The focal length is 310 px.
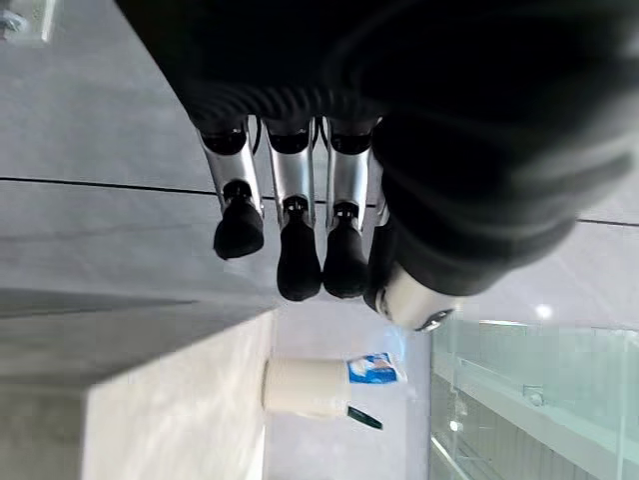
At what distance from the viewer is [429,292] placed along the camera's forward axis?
0.099 meters

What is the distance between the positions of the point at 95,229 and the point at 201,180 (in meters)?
0.207

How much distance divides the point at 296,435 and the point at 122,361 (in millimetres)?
575

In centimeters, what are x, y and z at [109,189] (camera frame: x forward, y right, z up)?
(58.1, -39.7, 12.3)

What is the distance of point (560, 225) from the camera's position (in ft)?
0.214

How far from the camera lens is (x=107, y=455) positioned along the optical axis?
0.309 feet

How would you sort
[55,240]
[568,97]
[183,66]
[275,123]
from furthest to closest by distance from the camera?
[55,240] > [275,123] > [183,66] > [568,97]

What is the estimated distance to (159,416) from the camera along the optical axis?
4.42 inches

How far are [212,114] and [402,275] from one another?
77 mm

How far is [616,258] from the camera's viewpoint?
59.9 cm

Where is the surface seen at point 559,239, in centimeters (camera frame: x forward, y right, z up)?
(7.1, 5.3, 0.4)

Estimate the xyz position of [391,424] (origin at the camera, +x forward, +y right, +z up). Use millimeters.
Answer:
(598, 125, -319)

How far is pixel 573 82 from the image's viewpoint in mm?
41

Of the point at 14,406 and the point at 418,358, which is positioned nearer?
the point at 14,406

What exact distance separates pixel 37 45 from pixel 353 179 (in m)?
0.800

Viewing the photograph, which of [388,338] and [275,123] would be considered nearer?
[275,123]

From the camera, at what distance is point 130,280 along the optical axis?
57.4 cm

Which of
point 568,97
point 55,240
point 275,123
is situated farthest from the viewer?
point 55,240

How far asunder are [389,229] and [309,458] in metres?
0.608

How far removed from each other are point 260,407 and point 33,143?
0.619 m

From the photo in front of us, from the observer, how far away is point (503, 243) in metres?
0.068

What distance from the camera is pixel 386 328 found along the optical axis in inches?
23.92
